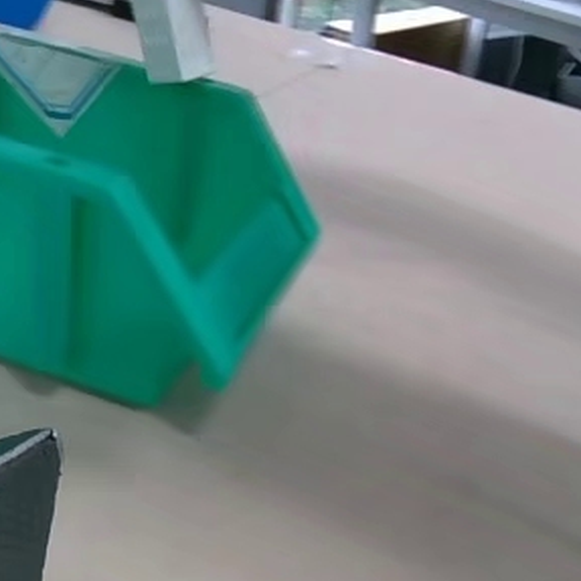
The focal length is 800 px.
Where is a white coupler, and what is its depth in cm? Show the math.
Location: (171, 23)
Edge pixels: (139, 34), (207, 19)
Size in the image = √((207 - 139)² + (34 - 19)²) = 70 px
Physical size ≈ 2.4 cm
Distance = focal length × physical size / size in the image = 800 × 2.4 / 70 = 27.4 cm
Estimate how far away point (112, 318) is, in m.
0.228
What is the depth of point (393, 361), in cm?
30.4
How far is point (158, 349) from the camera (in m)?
0.230
